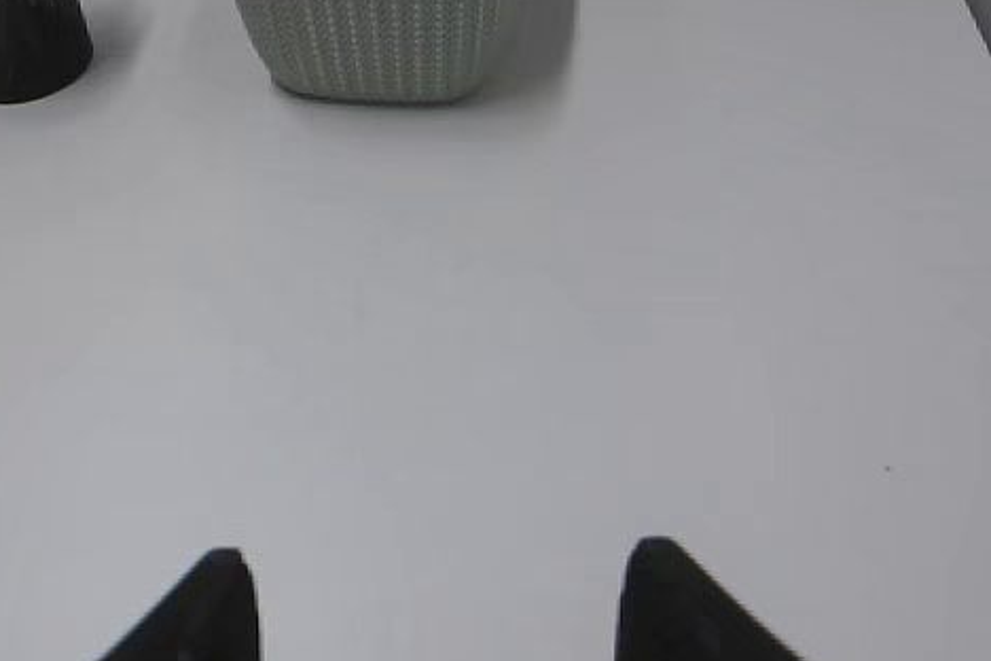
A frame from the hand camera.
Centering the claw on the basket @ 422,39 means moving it 0.2 centimetres to the left and 2.8 centimetres up.
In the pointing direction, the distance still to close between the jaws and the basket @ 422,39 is 42.1 centimetres.
